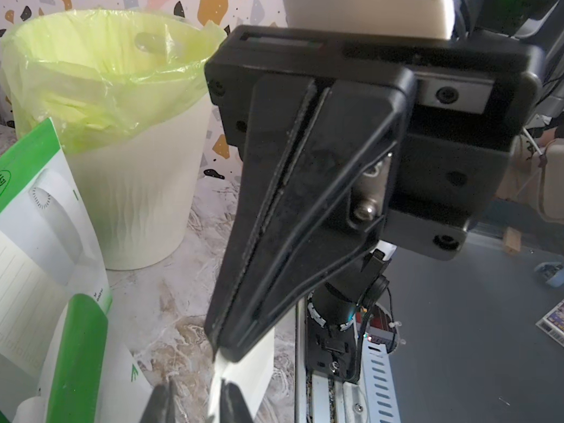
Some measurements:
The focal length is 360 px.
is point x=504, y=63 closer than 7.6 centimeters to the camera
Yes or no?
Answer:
No.
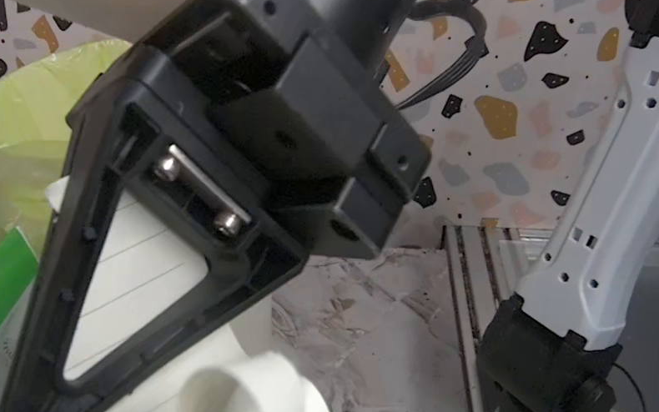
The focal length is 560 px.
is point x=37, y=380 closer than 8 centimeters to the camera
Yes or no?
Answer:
No.
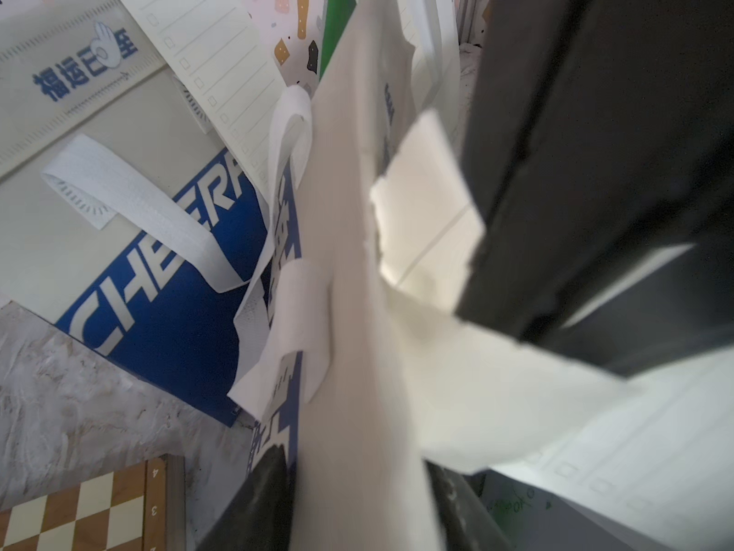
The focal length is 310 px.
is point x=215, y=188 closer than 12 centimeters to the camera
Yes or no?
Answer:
No.
